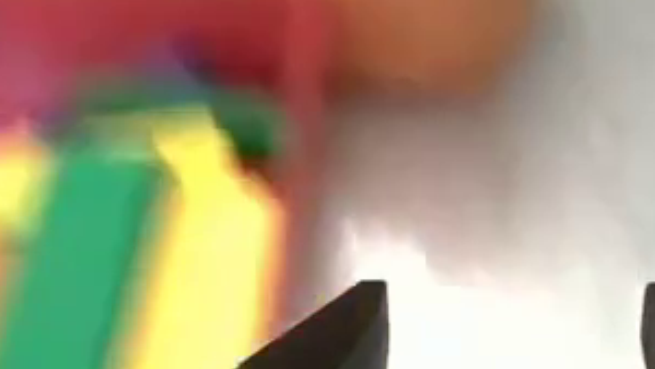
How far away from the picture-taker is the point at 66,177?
0.204 metres

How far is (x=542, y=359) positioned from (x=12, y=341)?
5.95 inches

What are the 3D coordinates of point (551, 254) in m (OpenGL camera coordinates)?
(0.081, -0.025, -0.247)

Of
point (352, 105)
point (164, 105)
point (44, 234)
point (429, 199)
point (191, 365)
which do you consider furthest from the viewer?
point (352, 105)

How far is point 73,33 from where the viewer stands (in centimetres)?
26.8

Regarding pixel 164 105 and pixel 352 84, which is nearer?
pixel 164 105

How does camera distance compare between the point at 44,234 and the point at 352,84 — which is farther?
the point at 352,84

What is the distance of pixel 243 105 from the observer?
243mm

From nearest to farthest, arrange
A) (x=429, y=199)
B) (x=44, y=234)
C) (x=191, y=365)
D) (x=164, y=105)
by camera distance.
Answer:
(x=191, y=365) < (x=44, y=234) < (x=164, y=105) < (x=429, y=199)

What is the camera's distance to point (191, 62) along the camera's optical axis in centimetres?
26.9

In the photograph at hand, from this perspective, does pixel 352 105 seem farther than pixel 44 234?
Yes

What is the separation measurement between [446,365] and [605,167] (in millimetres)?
108

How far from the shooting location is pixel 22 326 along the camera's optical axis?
0.176 m

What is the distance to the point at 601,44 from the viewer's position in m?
0.316

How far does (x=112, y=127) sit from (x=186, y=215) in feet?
0.181

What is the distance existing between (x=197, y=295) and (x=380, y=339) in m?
0.090

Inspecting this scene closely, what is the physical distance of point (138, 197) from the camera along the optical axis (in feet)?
0.645

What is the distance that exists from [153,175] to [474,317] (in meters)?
0.112

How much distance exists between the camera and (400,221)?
262mm

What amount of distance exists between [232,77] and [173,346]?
130mm

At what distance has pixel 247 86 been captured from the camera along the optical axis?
0.276 m

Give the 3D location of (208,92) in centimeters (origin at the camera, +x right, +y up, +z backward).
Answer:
(-4.1, 3.2, -25.7)

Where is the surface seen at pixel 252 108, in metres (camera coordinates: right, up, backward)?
(-0.024, 0.025, -0.243)
